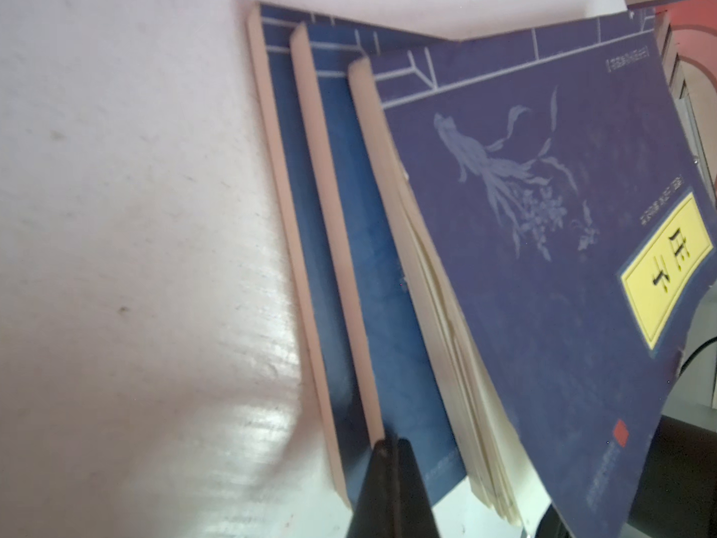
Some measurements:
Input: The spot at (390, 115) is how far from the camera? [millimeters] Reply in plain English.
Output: Looking through the camera, the spot at (390, 115) is about 83 mm away.
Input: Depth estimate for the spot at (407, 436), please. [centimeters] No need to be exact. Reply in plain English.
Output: Seen from the camera, the spot at (407, 436) lies at a depth of 10 cm.
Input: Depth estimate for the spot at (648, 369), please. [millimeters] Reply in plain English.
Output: The spot at (648, 369) appears at a camera distance of 122 mm.
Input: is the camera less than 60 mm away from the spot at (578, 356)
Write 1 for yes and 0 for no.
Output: 0
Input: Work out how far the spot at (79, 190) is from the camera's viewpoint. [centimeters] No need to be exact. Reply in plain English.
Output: Looking through the camera, the spot at (79, 190) is about 7 cm away.
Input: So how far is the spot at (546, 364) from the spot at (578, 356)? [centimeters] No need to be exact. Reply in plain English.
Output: The spot at (546, 364) and the spot at (578, 356) sit about 2 cm from each other.
